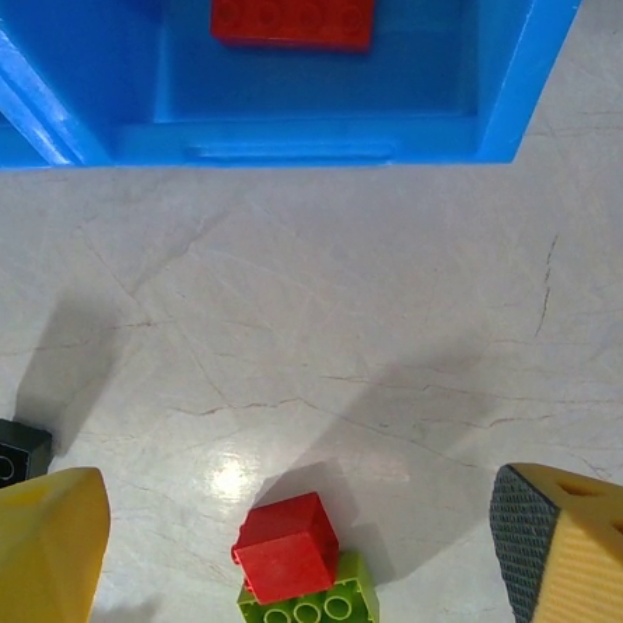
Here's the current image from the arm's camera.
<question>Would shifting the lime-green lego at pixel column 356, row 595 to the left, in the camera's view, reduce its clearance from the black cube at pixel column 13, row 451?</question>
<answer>yes</answer>
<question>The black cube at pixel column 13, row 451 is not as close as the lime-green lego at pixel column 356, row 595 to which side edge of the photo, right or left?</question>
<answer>right</answer>
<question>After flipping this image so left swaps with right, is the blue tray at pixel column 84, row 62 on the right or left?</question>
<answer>right</answer>
